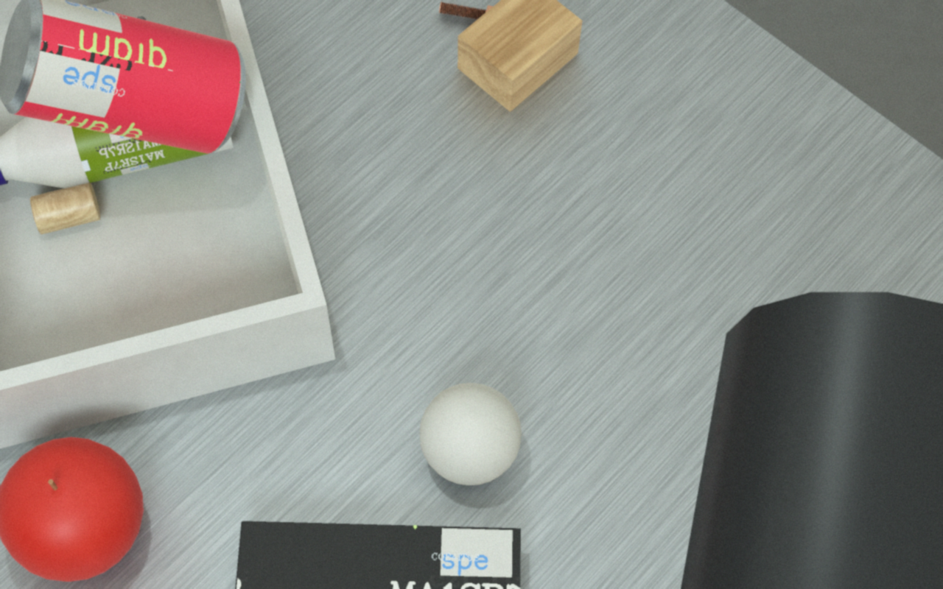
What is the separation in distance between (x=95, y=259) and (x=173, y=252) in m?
0.047

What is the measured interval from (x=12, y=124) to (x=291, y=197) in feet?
0.722

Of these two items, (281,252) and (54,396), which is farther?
(281,252)

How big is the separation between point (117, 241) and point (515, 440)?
27.9cm

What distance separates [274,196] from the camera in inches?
34.79

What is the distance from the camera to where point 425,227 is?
0.935 m

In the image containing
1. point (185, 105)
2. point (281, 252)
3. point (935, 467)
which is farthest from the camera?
point (281, 252)

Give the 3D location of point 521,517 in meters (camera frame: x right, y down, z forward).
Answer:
(0.028, 0.125, 0.856)

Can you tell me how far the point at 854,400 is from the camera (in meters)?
0.376

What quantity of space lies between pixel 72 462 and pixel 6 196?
0.723ft

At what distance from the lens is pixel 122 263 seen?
0.918 meters

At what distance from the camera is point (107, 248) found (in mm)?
922

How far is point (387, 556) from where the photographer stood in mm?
816

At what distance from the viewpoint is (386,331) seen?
2.967ft

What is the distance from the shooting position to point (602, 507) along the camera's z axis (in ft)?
2.819

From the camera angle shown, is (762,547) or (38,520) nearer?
(762,547)

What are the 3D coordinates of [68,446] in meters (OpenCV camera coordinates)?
(-0.213, 0.080, 0.804)
